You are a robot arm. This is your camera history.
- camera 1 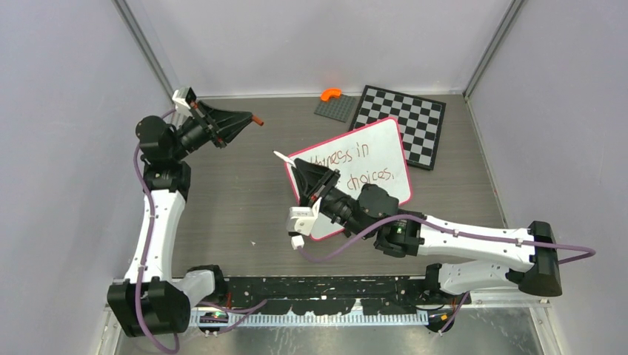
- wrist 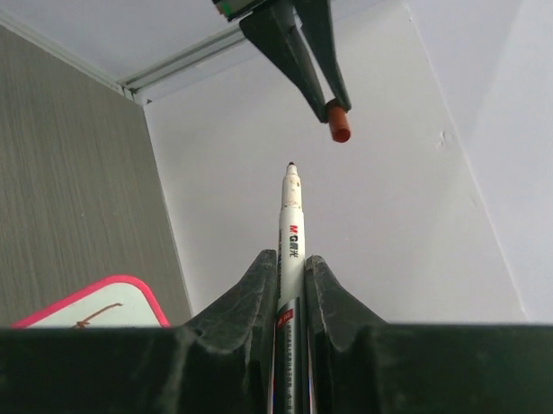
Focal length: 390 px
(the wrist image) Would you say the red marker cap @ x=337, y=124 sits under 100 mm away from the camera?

No.

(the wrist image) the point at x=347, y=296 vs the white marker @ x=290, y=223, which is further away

The white marker @ x=290, y=223.

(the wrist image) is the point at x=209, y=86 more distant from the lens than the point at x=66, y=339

Yes.

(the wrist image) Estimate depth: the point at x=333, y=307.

Roughly 89 mm.

